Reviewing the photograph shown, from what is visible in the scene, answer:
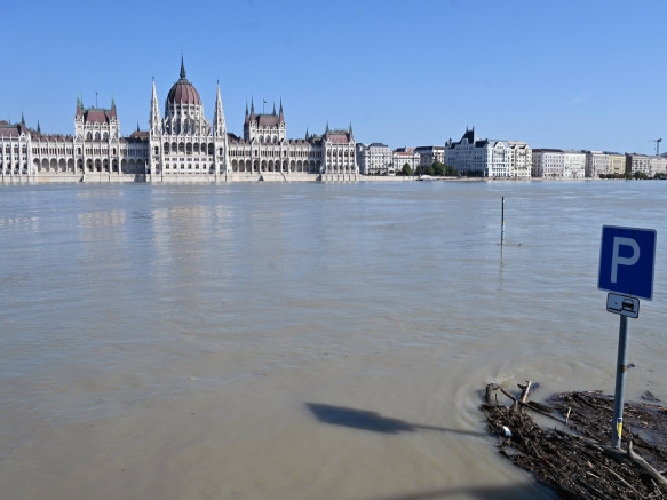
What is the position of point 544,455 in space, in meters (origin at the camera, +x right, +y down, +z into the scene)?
(1.68, 1.64, 4.71)

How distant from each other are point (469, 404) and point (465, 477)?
1341 mm

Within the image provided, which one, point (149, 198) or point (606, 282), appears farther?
point (149, 198)

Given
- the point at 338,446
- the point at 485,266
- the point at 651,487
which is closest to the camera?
the point at 651,487

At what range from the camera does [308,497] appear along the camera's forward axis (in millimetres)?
4297

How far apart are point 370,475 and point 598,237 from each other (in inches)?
757

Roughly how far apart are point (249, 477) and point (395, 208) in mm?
36292

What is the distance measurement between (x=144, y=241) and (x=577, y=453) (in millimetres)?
17664

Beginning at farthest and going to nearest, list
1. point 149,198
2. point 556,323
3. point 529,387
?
point 149,198 > point 556,323 > point 529,387

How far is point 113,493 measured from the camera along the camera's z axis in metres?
4.32

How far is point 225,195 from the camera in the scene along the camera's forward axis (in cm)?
6414

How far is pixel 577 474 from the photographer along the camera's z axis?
14.5 ft

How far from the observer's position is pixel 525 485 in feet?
14.5

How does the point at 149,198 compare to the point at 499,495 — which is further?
the point at 149,198

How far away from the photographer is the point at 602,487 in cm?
418

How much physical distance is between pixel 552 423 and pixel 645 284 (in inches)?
68.7

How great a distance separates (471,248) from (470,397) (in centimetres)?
1244

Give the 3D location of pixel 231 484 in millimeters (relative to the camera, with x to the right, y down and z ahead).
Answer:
(-759, 1751, 4447)

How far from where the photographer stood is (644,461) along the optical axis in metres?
4.28

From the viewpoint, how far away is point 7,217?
104 feet

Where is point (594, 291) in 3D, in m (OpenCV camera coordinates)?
(4.99, 0.79, 11.29)

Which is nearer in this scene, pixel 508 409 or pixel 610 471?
pixel 610 471

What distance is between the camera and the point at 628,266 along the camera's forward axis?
434 cm
